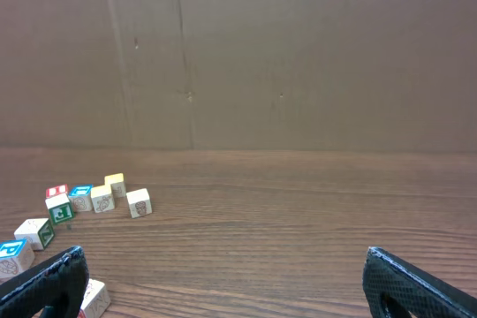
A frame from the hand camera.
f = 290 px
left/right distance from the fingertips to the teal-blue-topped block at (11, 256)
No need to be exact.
Roughly 10 inches left for the teal-blue-topped block at (11, 256).
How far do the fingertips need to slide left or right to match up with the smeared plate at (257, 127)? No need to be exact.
I'd need a view that shows the smeared plate, and this one doesn't.
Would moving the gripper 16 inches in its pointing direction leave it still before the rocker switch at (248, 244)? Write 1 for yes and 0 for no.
I can't spot any rocker switch.
